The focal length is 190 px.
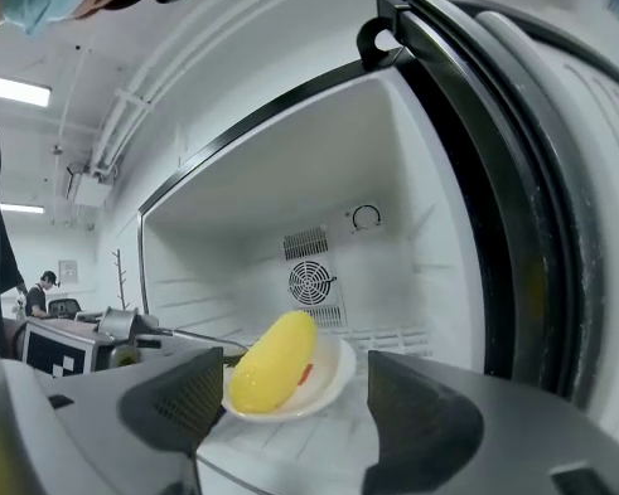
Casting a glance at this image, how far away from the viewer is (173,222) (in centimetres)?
26.9

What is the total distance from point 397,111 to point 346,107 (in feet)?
0.137

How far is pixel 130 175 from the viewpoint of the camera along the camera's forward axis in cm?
175.4

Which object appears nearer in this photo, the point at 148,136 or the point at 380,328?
the point at 380,328

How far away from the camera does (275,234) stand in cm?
38.1

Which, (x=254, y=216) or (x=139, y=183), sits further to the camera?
(x=139, y=183)

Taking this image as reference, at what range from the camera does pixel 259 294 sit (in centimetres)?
39.0

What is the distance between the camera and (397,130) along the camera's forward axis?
0.461 ft

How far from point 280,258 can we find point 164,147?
6.503 feet

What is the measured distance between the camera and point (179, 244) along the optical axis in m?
0.293

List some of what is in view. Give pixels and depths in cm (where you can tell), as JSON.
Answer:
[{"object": "yellow corn", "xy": [270, 362]}, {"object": "glass shelf", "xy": [312, 469]}, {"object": "fan vent", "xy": [312, 282], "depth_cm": 33.8}, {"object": "white plate", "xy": [328, 382]}]

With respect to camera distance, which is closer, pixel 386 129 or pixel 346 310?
pixel 386 129

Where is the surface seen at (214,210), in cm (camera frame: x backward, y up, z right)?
(-27.7, 5.9, -14.8)

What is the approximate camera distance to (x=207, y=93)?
1.266m

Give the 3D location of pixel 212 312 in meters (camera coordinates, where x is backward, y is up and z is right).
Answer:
(-0.326, -0.126, -0.185)

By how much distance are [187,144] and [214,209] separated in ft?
5.142

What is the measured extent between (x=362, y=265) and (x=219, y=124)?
145.9 cm

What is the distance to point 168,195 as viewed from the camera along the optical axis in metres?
0.208
